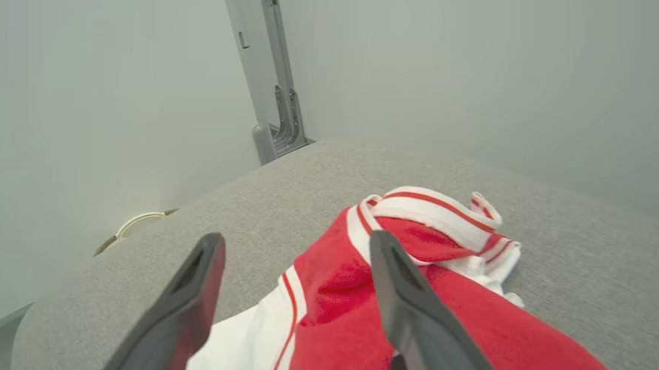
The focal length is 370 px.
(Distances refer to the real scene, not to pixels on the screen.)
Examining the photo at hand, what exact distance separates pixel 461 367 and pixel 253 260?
0.271 meters

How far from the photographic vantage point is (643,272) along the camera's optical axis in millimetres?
279

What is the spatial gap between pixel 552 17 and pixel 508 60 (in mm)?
82

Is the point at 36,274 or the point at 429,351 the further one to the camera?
the point at 36,274

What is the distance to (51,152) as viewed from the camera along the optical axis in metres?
0.656

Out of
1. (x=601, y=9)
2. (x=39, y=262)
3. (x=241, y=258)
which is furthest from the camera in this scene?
(x=39, y=262)

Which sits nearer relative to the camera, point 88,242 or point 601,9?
point 601,9

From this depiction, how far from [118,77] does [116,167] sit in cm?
18.7

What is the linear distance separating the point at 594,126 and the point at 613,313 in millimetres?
422

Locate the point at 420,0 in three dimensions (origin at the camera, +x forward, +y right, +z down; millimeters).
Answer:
(706, 161, -331)

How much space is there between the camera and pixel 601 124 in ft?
1.877

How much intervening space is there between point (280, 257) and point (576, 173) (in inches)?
20.91

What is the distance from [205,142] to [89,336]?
0.640 metres

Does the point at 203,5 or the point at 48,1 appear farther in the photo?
the point at 203,5

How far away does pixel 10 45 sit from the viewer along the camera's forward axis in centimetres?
56.8

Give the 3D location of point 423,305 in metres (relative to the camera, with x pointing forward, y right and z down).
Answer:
(0.081, 0.020, 0.026)

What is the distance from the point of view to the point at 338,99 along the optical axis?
98.2cm

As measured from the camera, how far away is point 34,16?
0.579 meters

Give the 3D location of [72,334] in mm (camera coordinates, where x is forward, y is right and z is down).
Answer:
(276, -217, 127)

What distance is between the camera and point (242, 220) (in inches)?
14.80

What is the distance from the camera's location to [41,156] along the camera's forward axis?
0.645 m

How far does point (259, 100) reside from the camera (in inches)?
41.35

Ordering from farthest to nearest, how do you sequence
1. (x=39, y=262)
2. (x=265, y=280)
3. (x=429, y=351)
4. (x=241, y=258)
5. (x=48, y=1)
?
(x=39, y=262) → (x=48, y=1) → (x=241, y=258) → (x=265, y=280) → (x=429, y=351)
